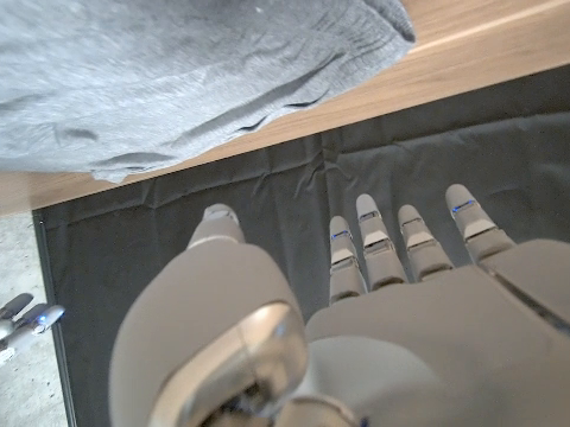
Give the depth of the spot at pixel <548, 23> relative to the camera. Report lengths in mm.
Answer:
Close to 275 mm.
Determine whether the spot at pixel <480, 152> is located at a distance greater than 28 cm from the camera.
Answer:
yes
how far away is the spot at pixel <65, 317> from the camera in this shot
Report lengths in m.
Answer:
It's 0.700 m away.
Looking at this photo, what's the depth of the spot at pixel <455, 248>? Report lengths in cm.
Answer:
Its depth is about 38.3 cm.
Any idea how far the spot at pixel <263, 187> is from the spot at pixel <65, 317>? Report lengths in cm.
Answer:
Looks like 60.3 cm.
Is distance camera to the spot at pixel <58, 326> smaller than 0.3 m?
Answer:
no
